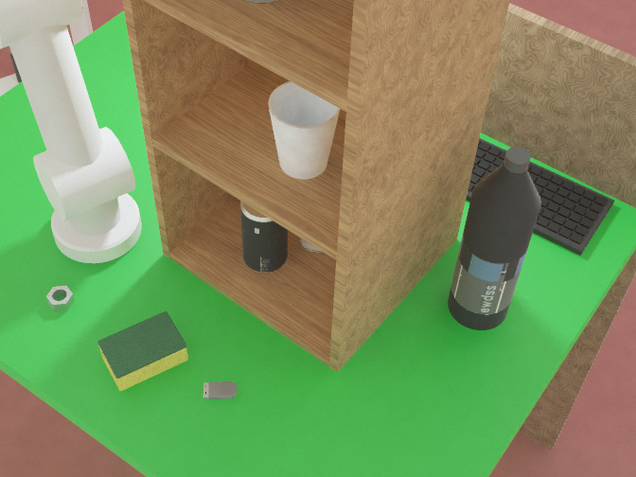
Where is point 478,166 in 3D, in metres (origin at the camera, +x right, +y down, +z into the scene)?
(0.263, -0.119, 1.524)

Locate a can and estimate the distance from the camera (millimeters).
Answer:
(262, 240), 1312 millimeters

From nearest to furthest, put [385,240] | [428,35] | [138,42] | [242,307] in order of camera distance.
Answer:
[428,35] → [138,42] → [385,240] → [242,307]

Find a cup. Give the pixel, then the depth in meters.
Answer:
(298,142), 1.109 meters

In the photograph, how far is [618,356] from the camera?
7.407 ft

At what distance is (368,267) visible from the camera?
1170 mm

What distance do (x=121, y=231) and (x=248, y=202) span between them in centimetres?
31.4

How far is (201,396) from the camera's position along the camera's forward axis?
49.43 inches

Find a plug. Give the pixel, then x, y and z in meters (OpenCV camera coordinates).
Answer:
(220, 390), at (-0.131, 0.203, 1.253)

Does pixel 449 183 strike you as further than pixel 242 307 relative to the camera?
No

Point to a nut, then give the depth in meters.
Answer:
(59,293), 1.348 meters

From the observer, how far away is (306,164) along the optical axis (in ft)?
3.76

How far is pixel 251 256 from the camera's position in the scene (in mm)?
1348

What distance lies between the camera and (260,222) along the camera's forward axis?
1283 mm

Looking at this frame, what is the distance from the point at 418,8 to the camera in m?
0.91

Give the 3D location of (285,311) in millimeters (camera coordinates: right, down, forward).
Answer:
(-46, 104, 1330)

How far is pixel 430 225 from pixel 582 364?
0.70m

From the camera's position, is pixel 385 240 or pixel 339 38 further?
pixel 385 240

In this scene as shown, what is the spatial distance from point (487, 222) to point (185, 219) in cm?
46.1

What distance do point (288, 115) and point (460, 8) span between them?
0.27 metres

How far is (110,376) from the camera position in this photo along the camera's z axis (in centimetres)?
127.2
